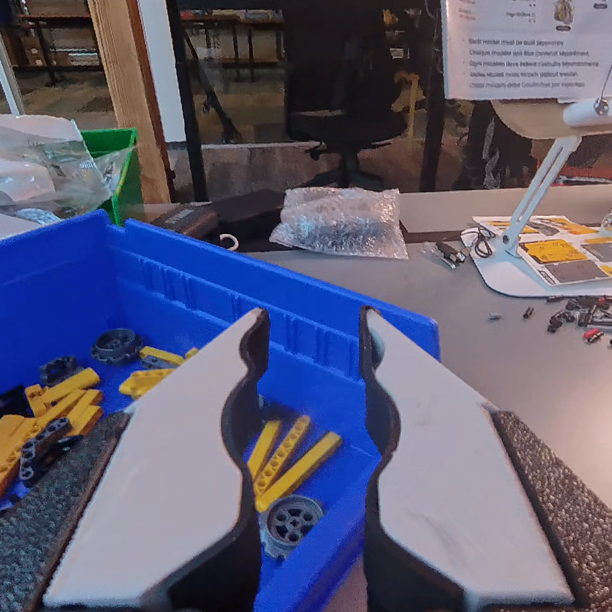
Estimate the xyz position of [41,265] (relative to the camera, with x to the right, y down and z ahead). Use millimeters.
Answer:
(-185, -25, 352)

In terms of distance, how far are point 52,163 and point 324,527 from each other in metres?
0.452

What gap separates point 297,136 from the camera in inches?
98.75

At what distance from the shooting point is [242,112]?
458.0 centimetres

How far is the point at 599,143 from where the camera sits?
2409 mm

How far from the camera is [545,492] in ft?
0.242

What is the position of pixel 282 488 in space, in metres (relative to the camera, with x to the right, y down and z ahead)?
(-0.013, 0.104, 0.259)

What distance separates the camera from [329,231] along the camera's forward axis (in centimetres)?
54.1

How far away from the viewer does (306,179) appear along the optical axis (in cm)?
324.7

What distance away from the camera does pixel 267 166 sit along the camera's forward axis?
348.4cm

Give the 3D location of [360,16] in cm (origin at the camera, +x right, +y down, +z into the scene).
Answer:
(24.7, -123.2, 226.6)

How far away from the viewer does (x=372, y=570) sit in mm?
73

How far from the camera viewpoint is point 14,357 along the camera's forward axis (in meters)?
0.346
